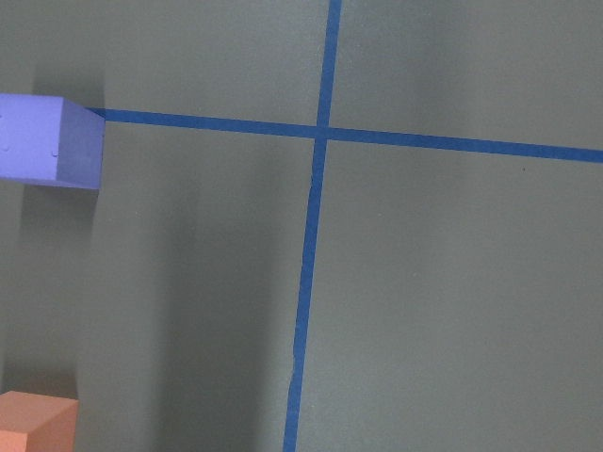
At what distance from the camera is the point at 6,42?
1.220 ft

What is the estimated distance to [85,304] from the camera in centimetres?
36.2

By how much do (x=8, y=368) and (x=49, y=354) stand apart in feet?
0.12

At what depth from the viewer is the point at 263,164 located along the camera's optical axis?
358mm

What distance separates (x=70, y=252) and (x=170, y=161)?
0.373ft

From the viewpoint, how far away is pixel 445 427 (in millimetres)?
345

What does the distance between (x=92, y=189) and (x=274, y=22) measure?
206 mm

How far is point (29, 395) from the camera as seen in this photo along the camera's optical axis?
357mm

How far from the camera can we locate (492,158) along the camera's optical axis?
1.146ft

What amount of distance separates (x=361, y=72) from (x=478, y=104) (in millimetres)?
98

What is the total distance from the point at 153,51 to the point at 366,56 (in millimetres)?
179

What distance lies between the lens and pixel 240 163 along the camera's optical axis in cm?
35.9

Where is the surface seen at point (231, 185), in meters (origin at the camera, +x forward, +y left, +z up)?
(0.359, 0.058, 0.032)

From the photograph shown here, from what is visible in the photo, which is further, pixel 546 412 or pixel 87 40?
pixel 87 40

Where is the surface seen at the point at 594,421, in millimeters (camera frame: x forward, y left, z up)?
(340, -231, -155)

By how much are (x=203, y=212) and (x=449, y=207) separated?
20.1 cm

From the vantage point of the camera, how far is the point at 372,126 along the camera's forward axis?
1.163 feet

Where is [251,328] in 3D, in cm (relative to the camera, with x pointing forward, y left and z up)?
(35.5, 4.1, -8.5)

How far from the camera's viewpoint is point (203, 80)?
36.2cm
